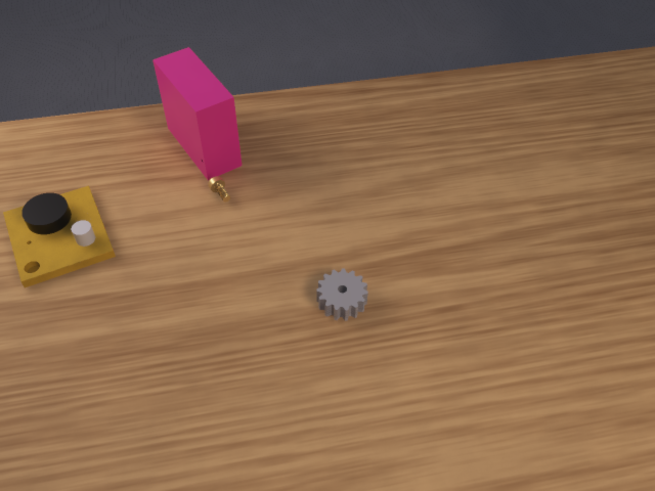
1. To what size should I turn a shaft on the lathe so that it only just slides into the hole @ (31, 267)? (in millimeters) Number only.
16
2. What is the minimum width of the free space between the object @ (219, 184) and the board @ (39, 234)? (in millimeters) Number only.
128
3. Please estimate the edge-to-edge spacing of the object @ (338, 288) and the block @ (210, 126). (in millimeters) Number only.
210
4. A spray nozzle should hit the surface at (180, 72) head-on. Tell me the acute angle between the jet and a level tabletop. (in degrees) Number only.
90
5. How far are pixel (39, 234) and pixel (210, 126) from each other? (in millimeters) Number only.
227
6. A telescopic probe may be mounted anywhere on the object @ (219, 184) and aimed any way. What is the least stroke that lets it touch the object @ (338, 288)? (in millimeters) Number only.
164
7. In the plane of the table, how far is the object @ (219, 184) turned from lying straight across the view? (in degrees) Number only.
59
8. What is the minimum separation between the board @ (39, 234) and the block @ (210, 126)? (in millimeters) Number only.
127
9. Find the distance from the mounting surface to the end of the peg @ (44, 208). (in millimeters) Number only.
16
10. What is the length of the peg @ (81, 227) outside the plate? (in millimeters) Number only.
20
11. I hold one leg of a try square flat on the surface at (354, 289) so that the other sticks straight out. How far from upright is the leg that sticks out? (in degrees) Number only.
0
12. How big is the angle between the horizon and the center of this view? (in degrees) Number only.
51
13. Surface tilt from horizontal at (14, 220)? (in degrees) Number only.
0
